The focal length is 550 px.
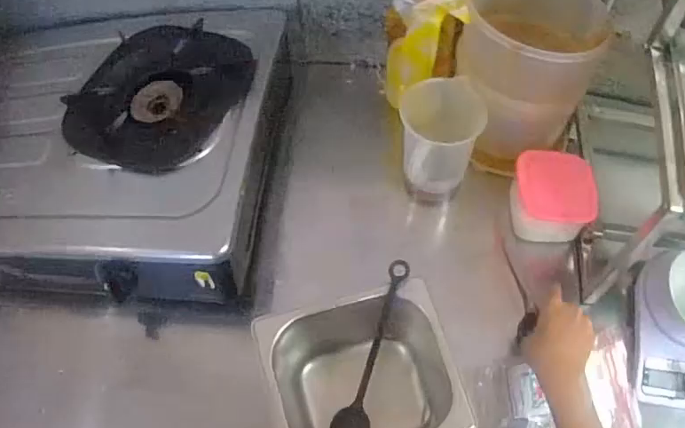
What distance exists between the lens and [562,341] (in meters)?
0.476

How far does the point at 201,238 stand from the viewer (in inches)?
21.55

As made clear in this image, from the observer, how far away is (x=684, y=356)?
0.525 m

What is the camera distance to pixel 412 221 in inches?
29.21
